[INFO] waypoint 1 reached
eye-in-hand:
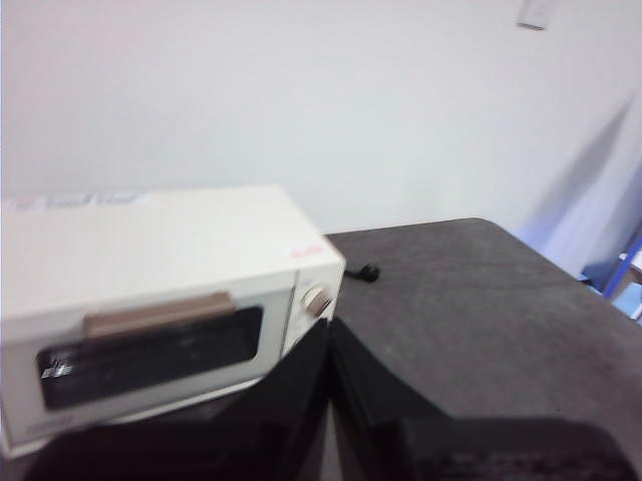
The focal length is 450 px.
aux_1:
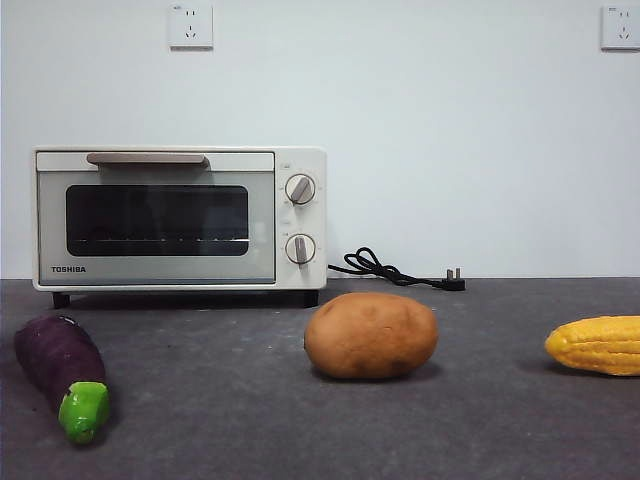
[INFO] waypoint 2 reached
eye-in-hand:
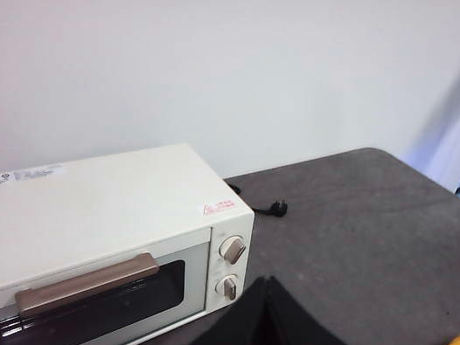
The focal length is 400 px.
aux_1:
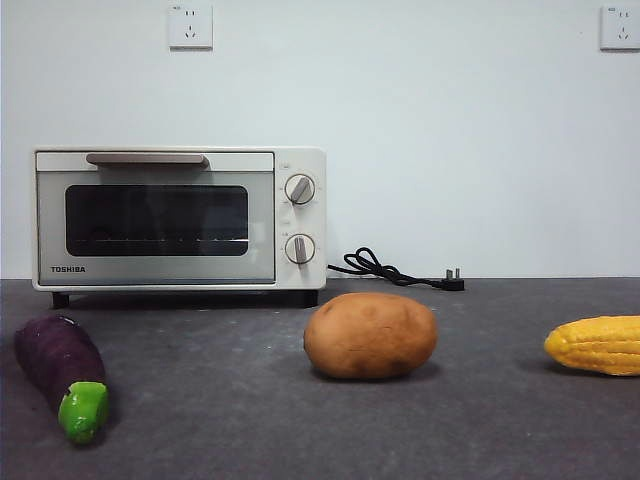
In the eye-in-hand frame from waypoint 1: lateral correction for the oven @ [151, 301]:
left
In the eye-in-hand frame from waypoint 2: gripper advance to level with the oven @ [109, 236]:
12 in
